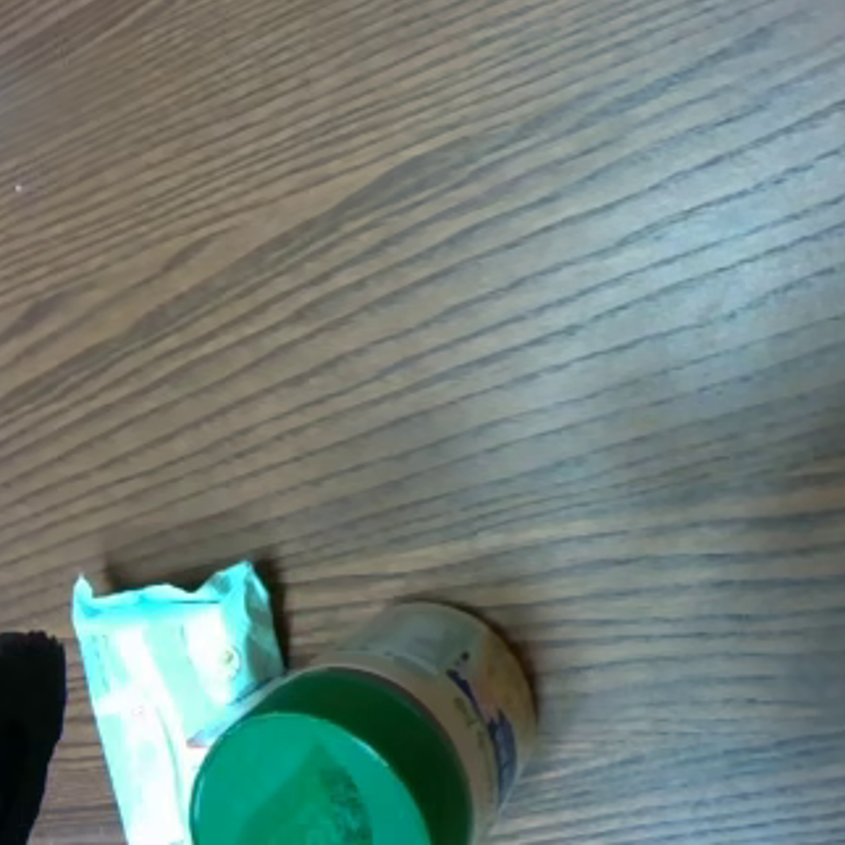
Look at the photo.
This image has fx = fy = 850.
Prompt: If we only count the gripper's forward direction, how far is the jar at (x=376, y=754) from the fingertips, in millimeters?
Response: 64 mm from the fingertips.

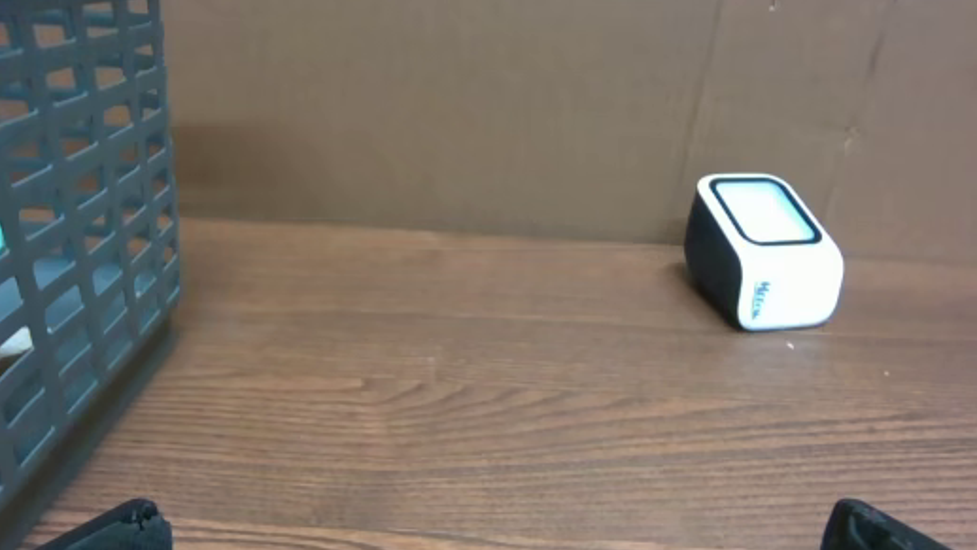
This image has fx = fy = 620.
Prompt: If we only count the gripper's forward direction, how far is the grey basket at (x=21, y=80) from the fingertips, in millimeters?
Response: 181 mm from the fingertips.

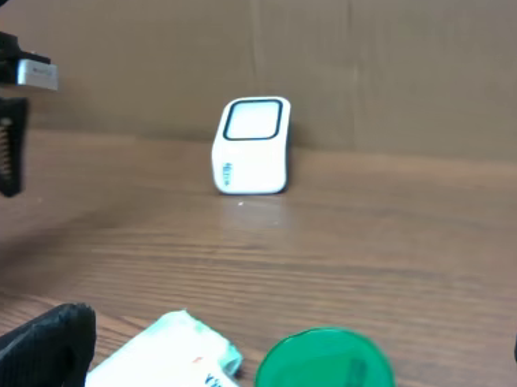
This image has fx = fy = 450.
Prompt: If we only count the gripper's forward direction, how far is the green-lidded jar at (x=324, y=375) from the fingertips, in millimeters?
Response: 76 mm from the fingertips.

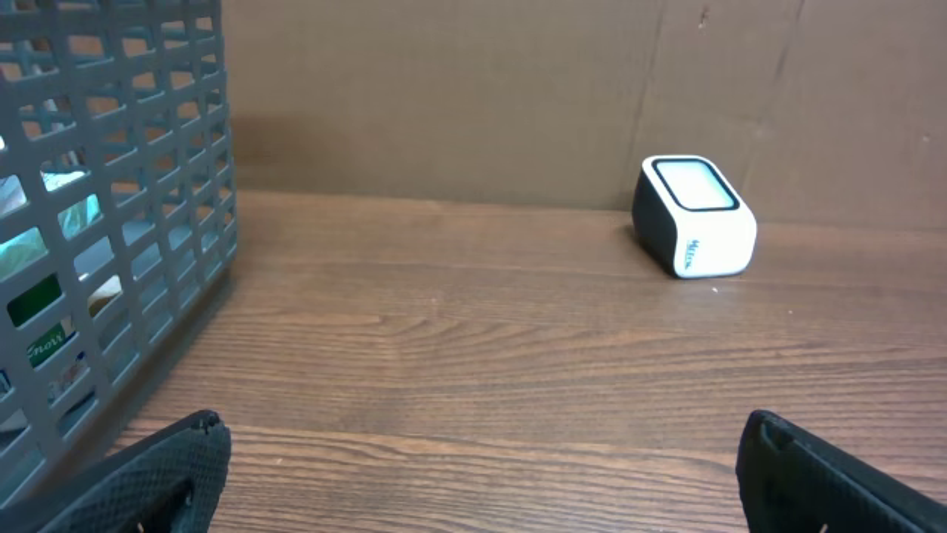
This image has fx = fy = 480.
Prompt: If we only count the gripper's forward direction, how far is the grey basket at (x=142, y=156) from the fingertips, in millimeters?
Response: 194 mm from the fingertips.

